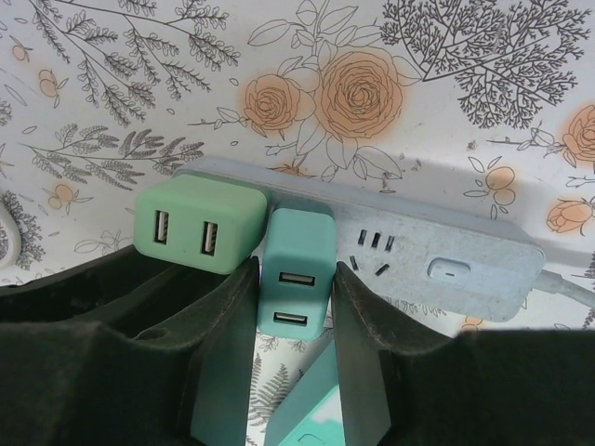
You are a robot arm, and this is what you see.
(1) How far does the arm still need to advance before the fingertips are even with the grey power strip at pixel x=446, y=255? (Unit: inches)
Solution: approximately 0.5 in
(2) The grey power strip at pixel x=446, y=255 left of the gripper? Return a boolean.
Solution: false
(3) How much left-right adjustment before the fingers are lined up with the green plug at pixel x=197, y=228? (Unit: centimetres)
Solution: left 3.4 cm
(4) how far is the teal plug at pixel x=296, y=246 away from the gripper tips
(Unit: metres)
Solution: approximately 0.023 m
